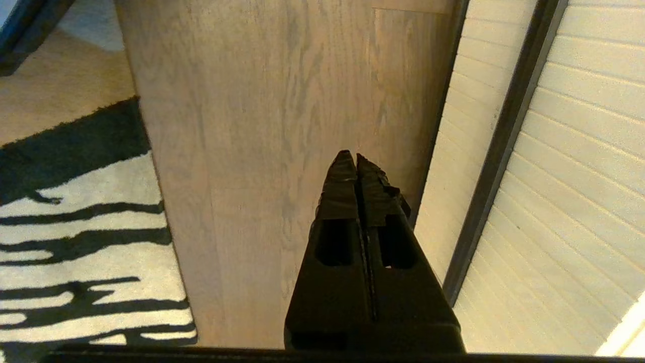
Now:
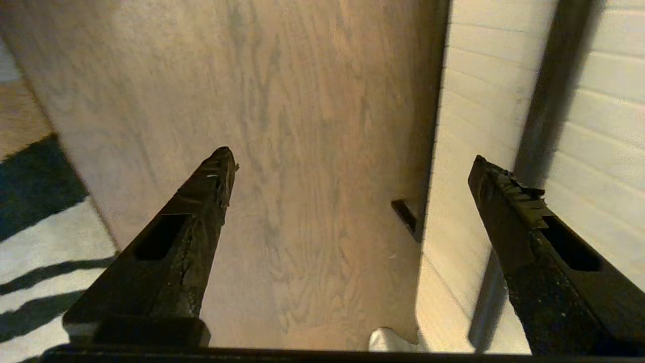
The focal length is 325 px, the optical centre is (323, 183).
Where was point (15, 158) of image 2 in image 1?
[104, 111]
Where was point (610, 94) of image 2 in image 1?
[545, 115]
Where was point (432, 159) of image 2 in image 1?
[430, 158]
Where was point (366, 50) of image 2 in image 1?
[389, 65]
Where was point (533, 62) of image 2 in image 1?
[506, 90]
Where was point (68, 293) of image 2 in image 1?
[115, 230]
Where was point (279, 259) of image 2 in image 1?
[291, 230]
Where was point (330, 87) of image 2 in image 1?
[357, 91]
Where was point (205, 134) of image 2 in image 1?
[252, 114]
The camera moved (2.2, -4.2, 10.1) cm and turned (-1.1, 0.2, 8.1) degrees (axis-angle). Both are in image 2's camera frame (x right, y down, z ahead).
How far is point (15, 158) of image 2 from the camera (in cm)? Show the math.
Same point in image 1: (104, 111)
Lens distortion: small
With the camera's turn undone = (104, 111) rotated by (1.1, -0.2, -8.1) degrees = (93, 136)
Shift in x = 93 - 15 = 78 px
Pixels from centre = 93 - 323 = -230 px
Depth = (focal length × move right - pixels from centre × move ahead) / shift = (325 × 2.2 - (-230) × 10.1) / 78 = (715 - (-2323)) / 78 = 3038 / 78 = 38.9 cm
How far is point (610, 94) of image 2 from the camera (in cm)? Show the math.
Same point in image 1: (545, 115)
Lens distortion: small
With the camera's turn undone = (545, 115) rotated by (1.1, -0.2, -8.1) degrees = (532, 78)
Shift in x = 532 - 610 = -78 px
Pixels from centre = 532 - 323 = 209 px
Depth = (focal length × move right - pixels from centre × move ahead) / shift = (325 × 2.2 - 209 × 10.1) / (-78) = (715 - 2110.9) / (-78) = -1395.9 / (-78) = 17.9 cm
